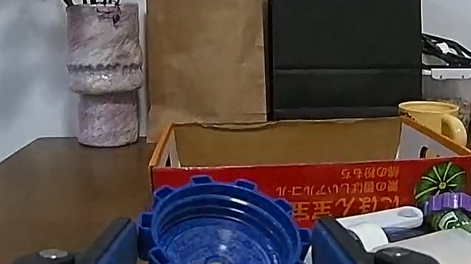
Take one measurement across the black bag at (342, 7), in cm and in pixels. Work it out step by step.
Physical span ≈ 25.4 cm
Opposite edges: (268, 8), (420, 6)
Span in the image = √((420 - 268)² + (8 - 6)²) = 152 px
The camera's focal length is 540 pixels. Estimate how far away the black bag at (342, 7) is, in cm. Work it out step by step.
Depth = focal length × physical span / span in the image = 540 × 25.4 / 152 = 90.2 cm
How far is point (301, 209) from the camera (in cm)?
50.0
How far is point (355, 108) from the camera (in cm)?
86.0
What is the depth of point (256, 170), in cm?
49.1
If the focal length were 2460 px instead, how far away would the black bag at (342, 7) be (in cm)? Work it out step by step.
Depth = focal length × physical span / span in the image = 2460 × 25.4 / 152 = 411.1 cm
